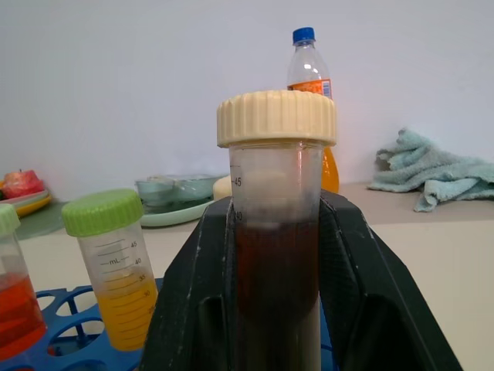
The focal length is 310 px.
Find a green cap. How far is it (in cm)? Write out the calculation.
Pixel: (100, 212)
Opposite edges: (64, 222), (141, 202)
Apparent size = sqrt((141 - 64)^2 + (222 - 202)^2) = 80 px
Actual size: about 3.4 cm
Distance from the camera = focal length * actual size / apparent size = 310 * 3.4 / 80 = 13.2 cm
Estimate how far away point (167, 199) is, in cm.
45.4
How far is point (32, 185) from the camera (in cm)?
65.9
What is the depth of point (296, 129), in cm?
7.1
